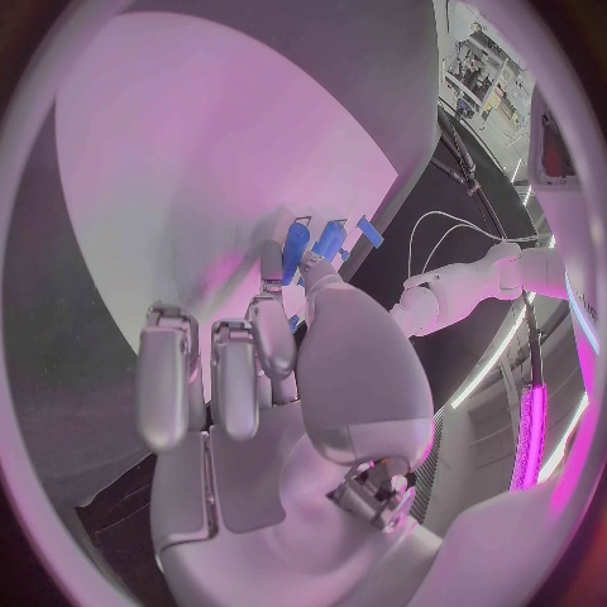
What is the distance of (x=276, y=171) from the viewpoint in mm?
84

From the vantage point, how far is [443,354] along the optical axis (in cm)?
79.8

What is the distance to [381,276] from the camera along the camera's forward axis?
0.71 metres

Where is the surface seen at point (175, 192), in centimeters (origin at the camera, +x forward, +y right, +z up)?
(5.2, -4.9, 3.5)

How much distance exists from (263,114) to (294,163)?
0.04 meters

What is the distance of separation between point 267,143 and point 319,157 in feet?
0.15

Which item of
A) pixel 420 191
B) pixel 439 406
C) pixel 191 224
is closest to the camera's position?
pixel 191 224

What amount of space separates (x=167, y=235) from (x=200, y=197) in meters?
0.02

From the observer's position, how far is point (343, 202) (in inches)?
6.67

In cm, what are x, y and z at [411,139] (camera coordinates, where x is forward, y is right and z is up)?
(18.9, 18.4, 21.1)

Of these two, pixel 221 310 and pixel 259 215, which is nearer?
pixel 259 215

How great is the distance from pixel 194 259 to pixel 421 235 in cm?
76.9

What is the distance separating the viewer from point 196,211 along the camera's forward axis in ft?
0.21

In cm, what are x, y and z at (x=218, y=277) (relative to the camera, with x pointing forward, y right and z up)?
(10.6, -5.3, 1.3)

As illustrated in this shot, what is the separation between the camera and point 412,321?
1.036 feet

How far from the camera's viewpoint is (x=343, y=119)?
8.8cm

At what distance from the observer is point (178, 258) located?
0.07m

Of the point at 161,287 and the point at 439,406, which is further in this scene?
the point at 439,406

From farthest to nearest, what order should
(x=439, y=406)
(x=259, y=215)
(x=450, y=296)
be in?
1. (x=439, y=406)
2. (x=450, y=296)
3. (x=259, y=215)

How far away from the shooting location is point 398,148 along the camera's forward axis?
0.591 feet

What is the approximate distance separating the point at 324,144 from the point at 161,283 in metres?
0.12

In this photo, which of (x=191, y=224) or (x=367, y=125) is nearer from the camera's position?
(x=191, y=224)

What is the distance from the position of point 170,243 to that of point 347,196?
167 millimetres
